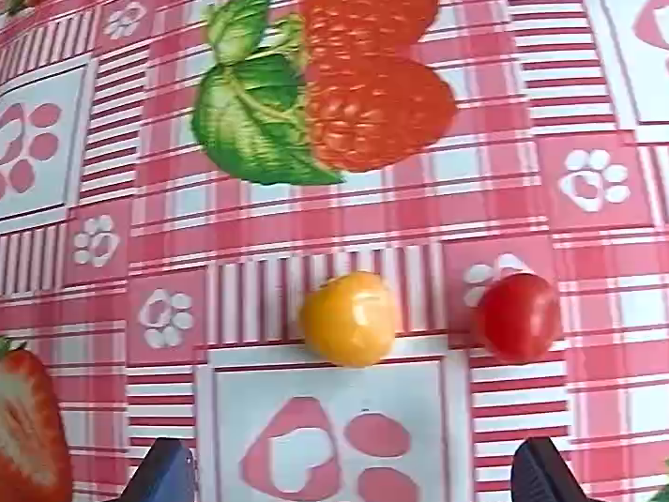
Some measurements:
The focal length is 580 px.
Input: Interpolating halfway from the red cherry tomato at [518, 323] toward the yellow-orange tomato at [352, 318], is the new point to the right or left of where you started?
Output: Left
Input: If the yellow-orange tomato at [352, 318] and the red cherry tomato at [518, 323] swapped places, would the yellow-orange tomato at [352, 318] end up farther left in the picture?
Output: No
